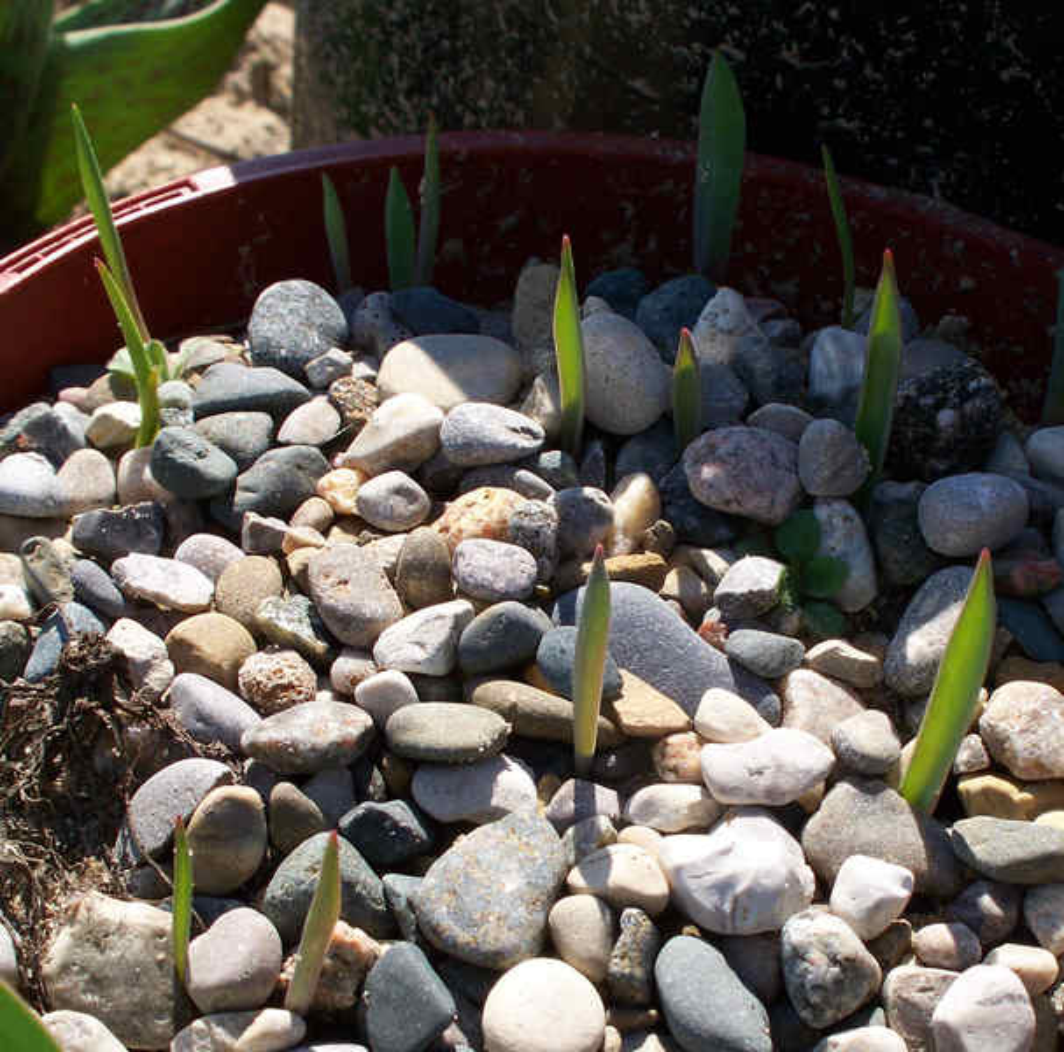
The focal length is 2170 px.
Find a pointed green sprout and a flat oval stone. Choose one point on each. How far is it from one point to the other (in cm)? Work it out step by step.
Pointed green sprout: pixel (954, 689), depth ≈ 54.7 cm
Flat oval stone: pixel (493, 893), depth ≈ 55.8 cm
Offset in the image plane ≈ 12.8 cm
Depth offset = 55.8 − 54.7 = 1.1 cm
Straight-line distance = √(offset in the image plane² + depth offset²) = √(12.8² + 1.1²) = 12.8 cm
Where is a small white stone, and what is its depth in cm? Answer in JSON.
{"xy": [738, 874], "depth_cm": 55.6}
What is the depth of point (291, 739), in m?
0.580
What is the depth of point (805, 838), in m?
0.580
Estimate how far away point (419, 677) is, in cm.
61.0
